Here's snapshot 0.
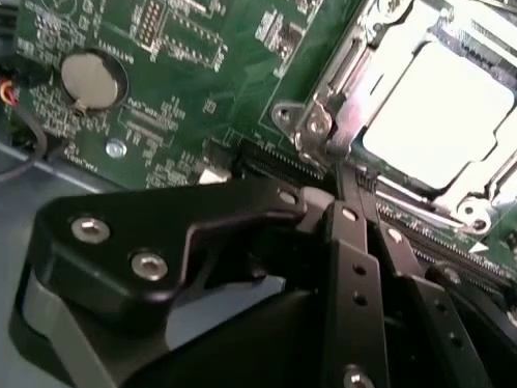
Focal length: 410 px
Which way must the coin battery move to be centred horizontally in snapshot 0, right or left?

right

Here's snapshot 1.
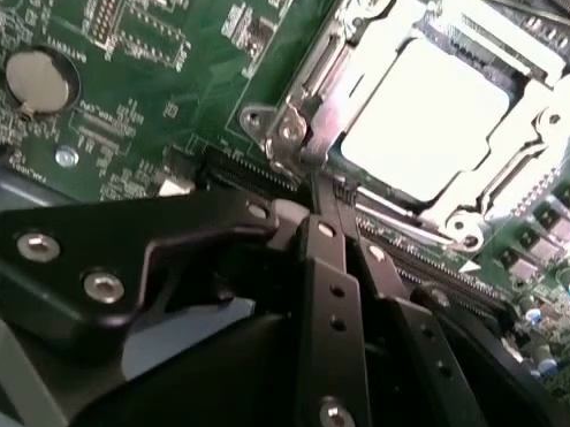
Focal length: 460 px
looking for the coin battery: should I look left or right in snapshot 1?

left

